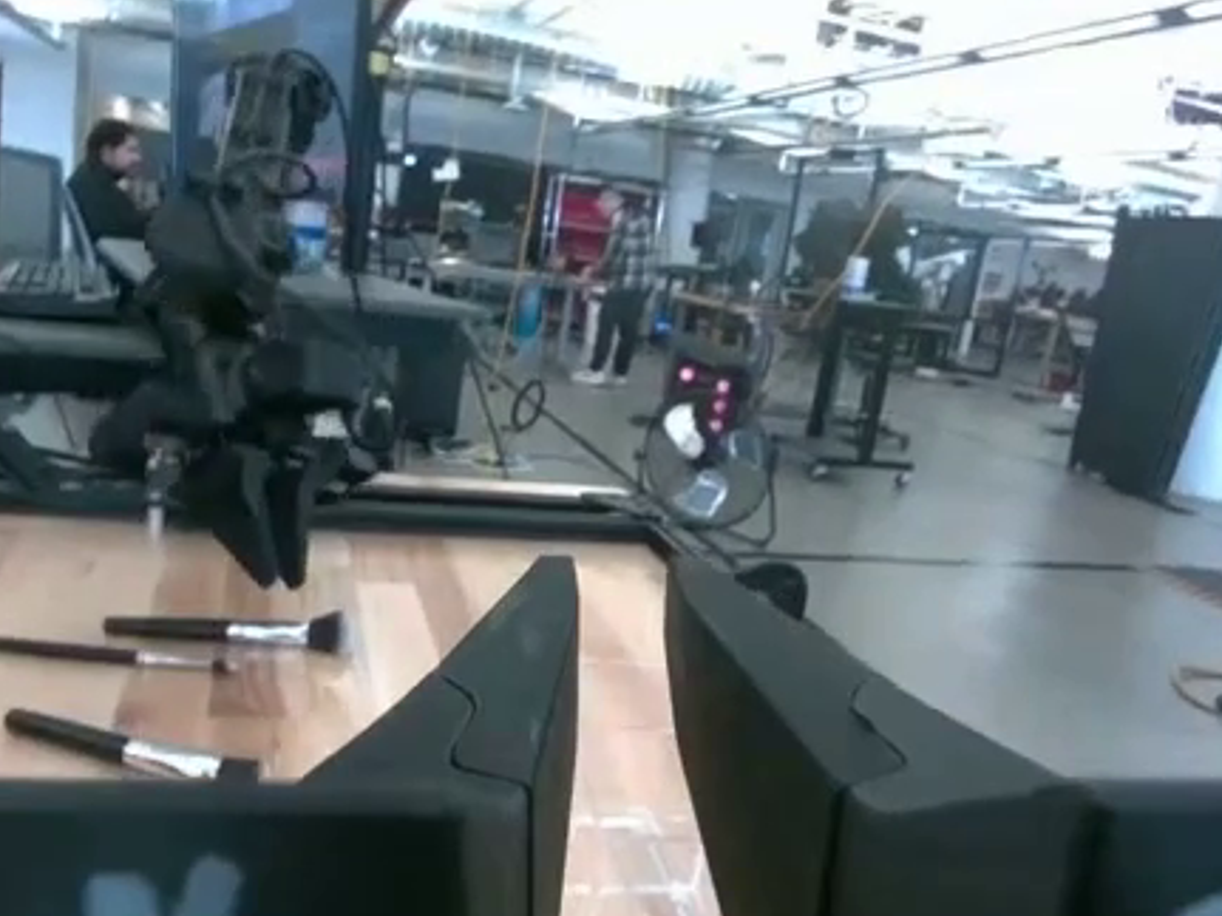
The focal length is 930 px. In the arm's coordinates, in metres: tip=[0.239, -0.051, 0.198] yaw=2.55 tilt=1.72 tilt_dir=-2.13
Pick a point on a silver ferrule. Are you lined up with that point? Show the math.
Silver ferrule: pixel (148, 752)
Spot straight below the gripper: below the picture
Gap right in the picture ≈ -0.149 m
Gap up in the picture ≈ 0.275 m
Picture right, in the arm's axes = (cos(yaw), sin(yaw)) = (cos(2.55), sin(2.55)) = (-0.830, 0.558)
Picture up, in the arm's axes = (-sin(yaw), cos(yaw)) = (-0.558, -0.830)
Move = gap right × picture right + gap up × picture up = -0.149 × (-0.830, 0.558) + 0.275 × (-0.558, -0.830) = (-0.030, -0.311) m
New position = tip + move = (0.239, -0.051) + (-0.030, -0.311) = (0.209, -0.362) m
Length of the move = √((-0.030)² + (-0.311)²) = 0.312 m
Lined up (within 0.02 m)? 0.312 ≥ 0.02, so no
